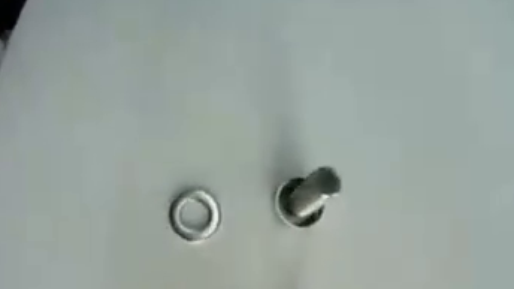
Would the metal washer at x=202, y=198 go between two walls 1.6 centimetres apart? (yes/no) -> No
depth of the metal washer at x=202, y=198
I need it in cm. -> 22 centimetres from the camera.
